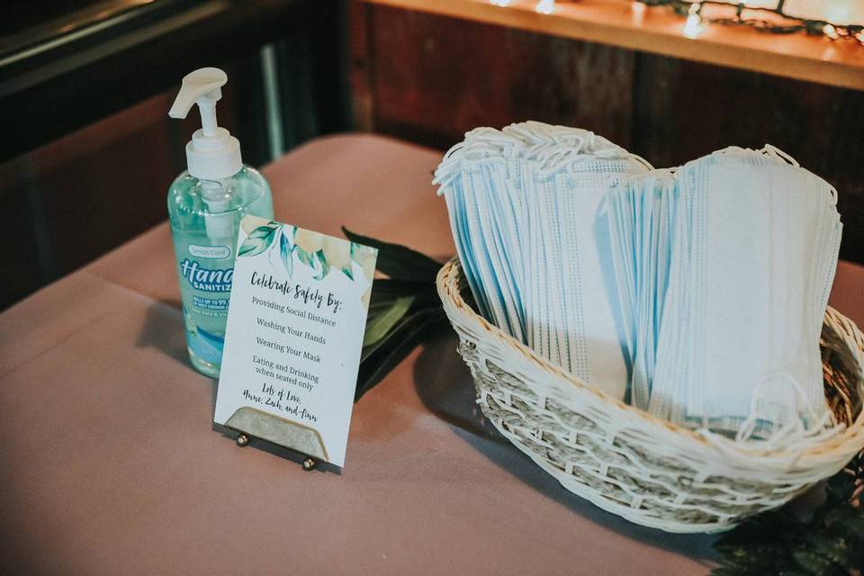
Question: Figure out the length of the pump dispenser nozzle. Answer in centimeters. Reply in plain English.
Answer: Probably 6.7 centimeters.

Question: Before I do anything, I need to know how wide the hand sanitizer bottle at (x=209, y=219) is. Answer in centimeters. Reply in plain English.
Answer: Something like 6.5 centimeters.

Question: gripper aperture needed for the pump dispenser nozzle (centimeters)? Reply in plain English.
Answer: 3.2 centimeters

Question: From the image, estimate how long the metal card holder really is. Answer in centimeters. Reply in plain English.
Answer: 6.3 centimeters or so.

